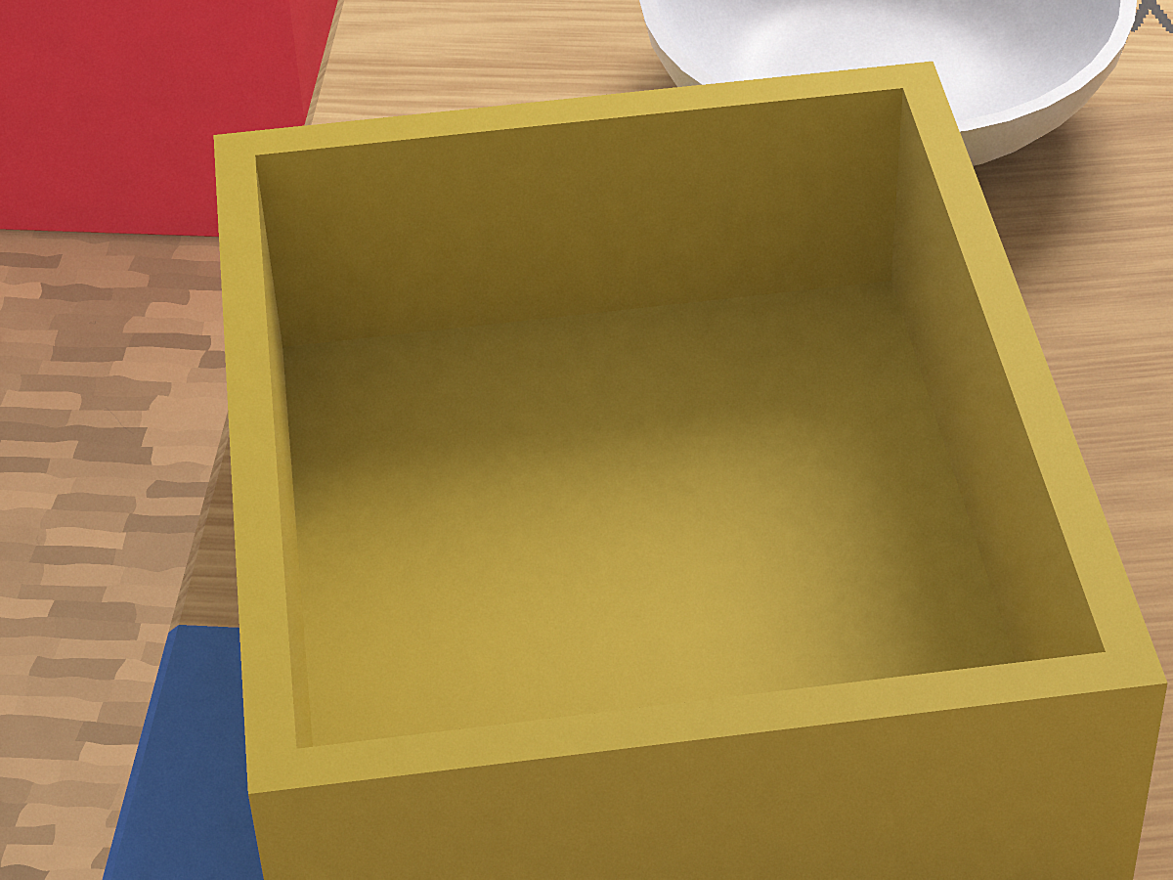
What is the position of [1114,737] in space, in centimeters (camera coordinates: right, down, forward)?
(7.3, 4.1, 37.9)

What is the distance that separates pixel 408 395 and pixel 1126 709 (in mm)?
157

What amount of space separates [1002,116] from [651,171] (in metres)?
0.069

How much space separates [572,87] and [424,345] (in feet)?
0.280

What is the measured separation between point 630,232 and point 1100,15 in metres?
0.114

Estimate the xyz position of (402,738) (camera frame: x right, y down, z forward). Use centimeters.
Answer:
(-2.5, 4.0, 36.9)

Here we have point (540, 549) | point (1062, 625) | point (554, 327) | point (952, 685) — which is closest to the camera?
point (952, 685)

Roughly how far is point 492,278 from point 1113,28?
132 millimetres

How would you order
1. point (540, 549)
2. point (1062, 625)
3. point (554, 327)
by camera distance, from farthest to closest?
point (554, 327) > point (540, 549) > point (1062, 625)

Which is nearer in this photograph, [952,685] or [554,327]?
[952,685]

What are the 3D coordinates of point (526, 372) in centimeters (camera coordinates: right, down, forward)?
(-1.1, -1.2, 48.6)

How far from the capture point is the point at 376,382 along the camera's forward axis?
48.5 cm

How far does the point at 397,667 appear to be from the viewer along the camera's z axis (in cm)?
43.6

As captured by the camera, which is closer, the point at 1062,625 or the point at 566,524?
the point at 1062,625

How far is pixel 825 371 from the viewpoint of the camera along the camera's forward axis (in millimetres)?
483

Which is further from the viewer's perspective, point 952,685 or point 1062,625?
point 1062,625

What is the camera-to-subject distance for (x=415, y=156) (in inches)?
18.38

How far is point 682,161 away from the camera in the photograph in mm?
475

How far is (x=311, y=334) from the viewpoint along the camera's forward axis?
0.491 metres

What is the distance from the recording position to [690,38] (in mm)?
542

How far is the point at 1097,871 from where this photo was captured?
400 millimetres

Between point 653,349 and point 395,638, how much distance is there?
8.0 cm

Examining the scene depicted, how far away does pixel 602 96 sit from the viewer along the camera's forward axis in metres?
0.471
